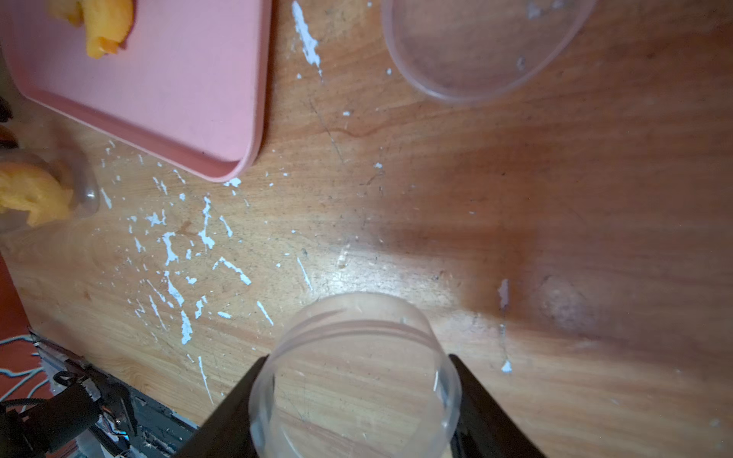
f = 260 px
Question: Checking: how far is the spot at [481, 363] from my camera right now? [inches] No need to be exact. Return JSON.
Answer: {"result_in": 5}

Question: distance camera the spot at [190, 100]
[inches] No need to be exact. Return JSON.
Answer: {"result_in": 6}

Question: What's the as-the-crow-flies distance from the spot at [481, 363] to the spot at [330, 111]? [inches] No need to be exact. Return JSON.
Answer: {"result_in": 5}

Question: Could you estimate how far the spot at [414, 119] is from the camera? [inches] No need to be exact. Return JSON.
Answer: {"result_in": 4}

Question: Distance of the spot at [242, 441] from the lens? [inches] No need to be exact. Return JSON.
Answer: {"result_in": 3}

